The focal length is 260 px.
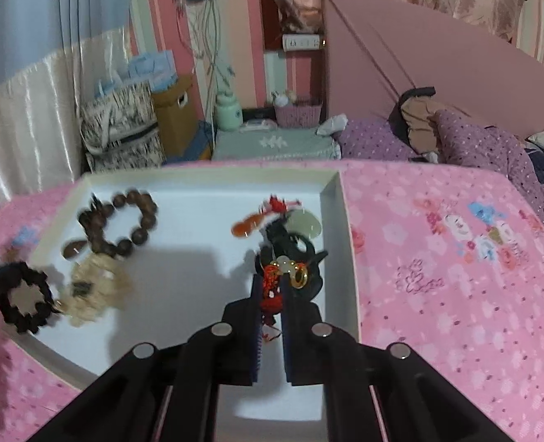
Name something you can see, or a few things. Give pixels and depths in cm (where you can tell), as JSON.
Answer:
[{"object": "pale green pendant", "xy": [306, 223], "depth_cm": 23.2}, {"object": "tray", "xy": [345, 228], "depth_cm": 20.4}, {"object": "black bracelet", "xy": [23, 299]}, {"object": "pink flowered bedspread", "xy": [454, 294], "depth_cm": 17.2}, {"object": "red knotted charm", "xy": [270, 277], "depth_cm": 12.4}]

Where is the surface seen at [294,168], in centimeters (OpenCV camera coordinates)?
(2.3, -5.3, 25.5)

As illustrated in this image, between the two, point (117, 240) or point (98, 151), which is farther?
point (98, 151)

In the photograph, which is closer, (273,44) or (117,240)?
(117,240)

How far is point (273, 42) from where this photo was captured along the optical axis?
0.831m

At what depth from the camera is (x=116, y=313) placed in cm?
18.8

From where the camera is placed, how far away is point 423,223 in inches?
8.85

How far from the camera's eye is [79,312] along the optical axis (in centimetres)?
17.1

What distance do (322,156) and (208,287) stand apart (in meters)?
0.725

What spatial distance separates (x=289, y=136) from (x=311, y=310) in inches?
36.58

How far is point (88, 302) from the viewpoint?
173mm

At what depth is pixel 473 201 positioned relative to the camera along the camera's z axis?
0.248 metres

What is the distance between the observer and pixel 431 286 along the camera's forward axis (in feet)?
0.594

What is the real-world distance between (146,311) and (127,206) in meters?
0.145

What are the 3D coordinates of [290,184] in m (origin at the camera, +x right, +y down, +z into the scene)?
(0.019, -0.038, 0.268)

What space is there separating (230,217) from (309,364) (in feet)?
0.670

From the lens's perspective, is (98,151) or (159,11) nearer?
(98,151)

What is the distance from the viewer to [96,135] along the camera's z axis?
2.010 ft
